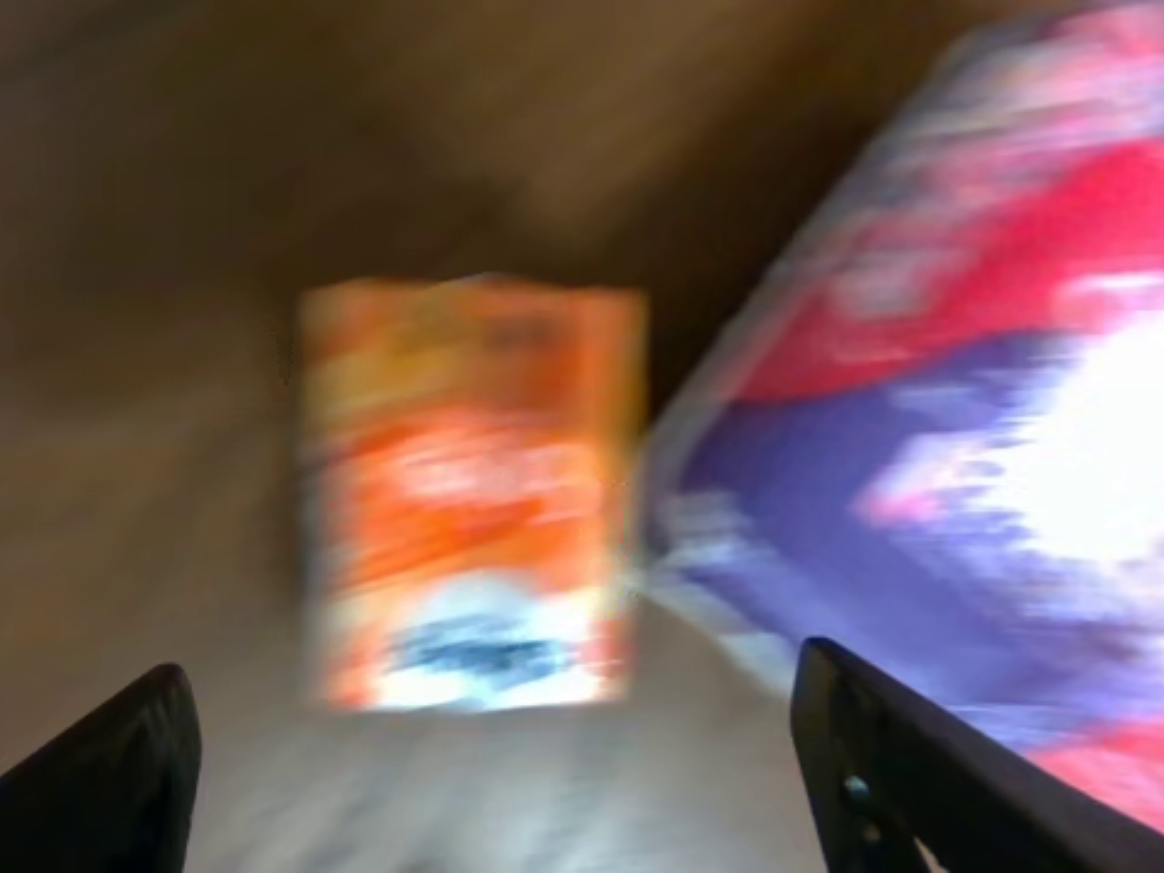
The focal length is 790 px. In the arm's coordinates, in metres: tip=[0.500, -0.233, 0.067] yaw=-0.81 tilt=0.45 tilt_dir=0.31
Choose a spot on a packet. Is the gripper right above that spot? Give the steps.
Packet: pixel (474, 374)
Going straight down, the gripper lands at: (405, 590)
Error right in the image ≈ 0.009 m
Error up in the image ≈ 0.044 m
Image right, in the arm's axes = (cos(yaw), sin(yaw)) = (cos(-0.81), sin(-0.81)) = (0.689, -0.724)
Image up, in the arm's axes = (-sin(yaw), cos(yaw)) = (0.724, 0.689)
Move = error right × image right + error up × image up = 0.009 × (0.689, -0.724) + 0.044 × (0.724, 0.689) = (0.038, 0.024) m
Goal = tip + move = (0.500, -0.233) + (0.038, 0.024) = (0.538, -0.209) m
Length of the move = √(0.038² + 0.024²) = 0.045 m
Lined up (within 0.02 m)? 0.045 ≥ 0.02, so no
